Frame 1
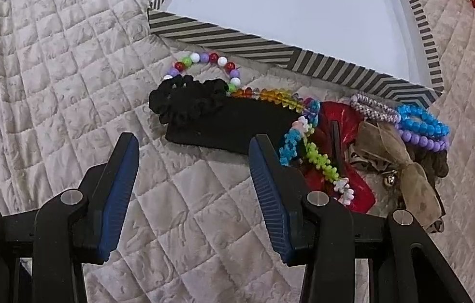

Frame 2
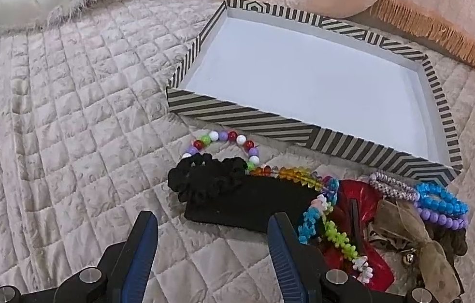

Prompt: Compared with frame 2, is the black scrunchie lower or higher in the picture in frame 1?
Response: higher

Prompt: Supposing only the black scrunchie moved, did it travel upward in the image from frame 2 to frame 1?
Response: yes

